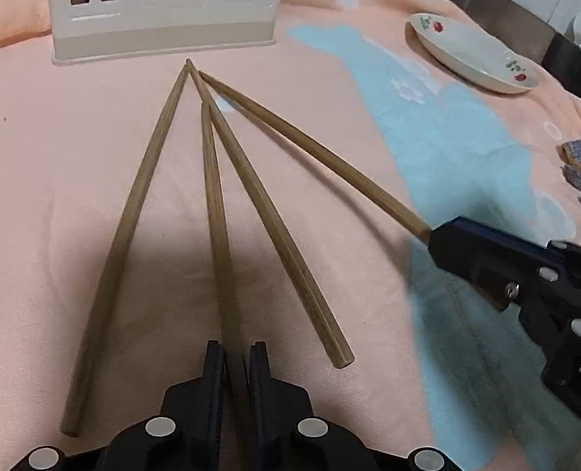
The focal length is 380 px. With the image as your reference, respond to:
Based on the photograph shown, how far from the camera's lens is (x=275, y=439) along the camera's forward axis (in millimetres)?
74

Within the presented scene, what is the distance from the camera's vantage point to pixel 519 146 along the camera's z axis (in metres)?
0.302

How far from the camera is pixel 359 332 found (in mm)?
148

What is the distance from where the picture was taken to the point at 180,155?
18.8 centimetres

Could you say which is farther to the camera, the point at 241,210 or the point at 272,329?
the point at 241,210

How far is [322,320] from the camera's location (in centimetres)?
14.6

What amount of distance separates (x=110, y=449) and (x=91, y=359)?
58mm

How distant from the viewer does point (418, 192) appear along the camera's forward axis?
217 mm

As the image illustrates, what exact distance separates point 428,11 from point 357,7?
0.385 ft

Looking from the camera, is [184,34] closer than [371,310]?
No

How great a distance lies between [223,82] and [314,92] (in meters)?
0.066

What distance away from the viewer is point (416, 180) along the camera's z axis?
0.736 ft

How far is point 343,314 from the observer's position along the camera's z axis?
0.497 ft

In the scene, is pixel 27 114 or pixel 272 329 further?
pixel 27 114

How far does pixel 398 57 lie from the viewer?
0.372 m

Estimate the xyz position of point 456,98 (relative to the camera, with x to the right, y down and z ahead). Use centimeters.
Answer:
(16.9, -13.7, 33.8)

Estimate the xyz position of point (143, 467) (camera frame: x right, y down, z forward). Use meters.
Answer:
(-0.027, 0.045, 0.059)

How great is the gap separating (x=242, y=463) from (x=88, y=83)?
242mm

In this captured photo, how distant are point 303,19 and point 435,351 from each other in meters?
0.368

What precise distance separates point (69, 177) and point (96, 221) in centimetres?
3.5

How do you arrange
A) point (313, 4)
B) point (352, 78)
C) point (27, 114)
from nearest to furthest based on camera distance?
point (27, 114)
point (352, 78)
point (313, 4)

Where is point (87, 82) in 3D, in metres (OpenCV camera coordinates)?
(-0.134, -0.108, 0.216)

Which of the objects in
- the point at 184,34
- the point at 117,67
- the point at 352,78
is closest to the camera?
the point at 117,67
